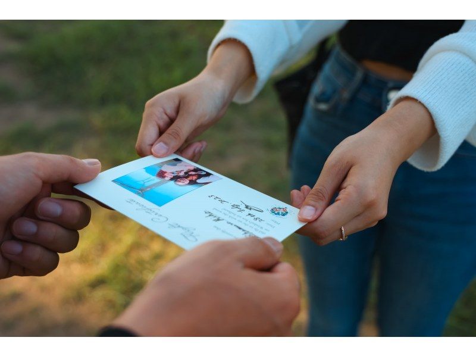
Prompt: Please tell me how long the white certificate card at (x=190, y=201) is. [centimeters] Digits only.
Response: 20.0

Prompt: depth from camera for the white certificate card at (x=190, y=201)
[centimeters] Digits only.
Response: 59.2

